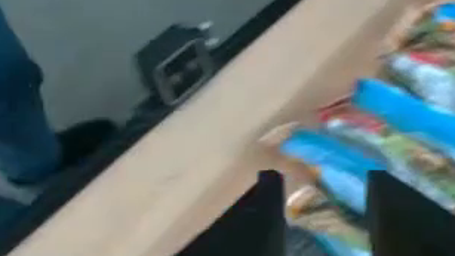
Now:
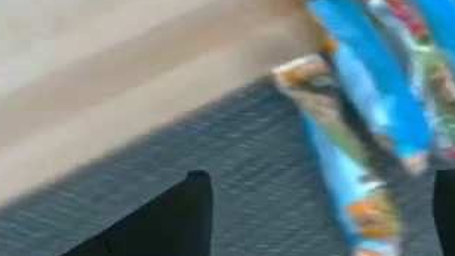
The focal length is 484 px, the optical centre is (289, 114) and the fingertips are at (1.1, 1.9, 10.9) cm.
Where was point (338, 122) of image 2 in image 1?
[343, 225]
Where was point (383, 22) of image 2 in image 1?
[347, 136]
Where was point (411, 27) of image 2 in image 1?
[370, 128]
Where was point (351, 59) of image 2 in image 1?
[336, 175]
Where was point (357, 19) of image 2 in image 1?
[327, 143]
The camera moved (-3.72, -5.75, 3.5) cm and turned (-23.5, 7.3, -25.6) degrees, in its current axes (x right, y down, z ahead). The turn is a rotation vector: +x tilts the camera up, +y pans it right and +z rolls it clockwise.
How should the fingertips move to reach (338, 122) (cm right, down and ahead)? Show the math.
In image 1: (343, 225)
Lens distortion: small
With the camera's turn undone = (343, 225) rotated by (23.5, -7.3, 25.6) degrees = (273, 28)
Parallax in y = 28 - 122 = -94 px
Pixels from centre = 28 - 114 = -86 px
Depth = (focal length × move down - pixels from centre × move ahead) / parallax = (484 × (-5.75) - (-86) × 3.5) / (-94) = (-2783 - (-301)) / (-94) = -2482 / (-94) = 26.4 cm
Right of the camera = (x - centre x) × depth / focal length = (338 - 289) × 26.4 / 484 = 2.7 cm
Down from the camera = (y - centre y) × depth / focal length = (122 - 114) × 26.4 / 484 = 0.4 cm
From the fingertips = (right, down, depth) - fingertips = (2.7, 0.4, 26.4) - (1.1, 1.9, 10.9) = (1.6, -1.5, 15.5) cm
Between the fingers? no
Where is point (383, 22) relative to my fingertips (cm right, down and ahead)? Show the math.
In image 1: (347, 136)
Lens distortion: small
With the camera's turn undone = (347, 136) rotated by (23.5, -7.3, 25.6) degrees = (318, -53)
Parallax in y = -53 - 22 = -75 px
Pixels from centre = -53 - 114 = -167 px
Depth = (focal length × move down - pixels from centre × move ahead) / parallax = (484 × (-5.75) - (-167) × 3.5) / (-75) = (-2783 - (-584.5)) / (-75) = -2198.5 / (-75) = 29.3 cm
Right of the camera = (x - centre x) × depth / focal length = (383 - 289) × 29.3 / 484 = 5.7 cm
Down from the camera = (y - centre y) × depth / focal length = (22 - 114) × 29.3 / 484 = -5.6 cm
From the fingertips = (right, down, depth) - fingertips = (5.7, -5.6, 29.3) - (1.1, 1.9, 10.9) = (4.6, -7.5, 18.4) cm
Between the fingers? no
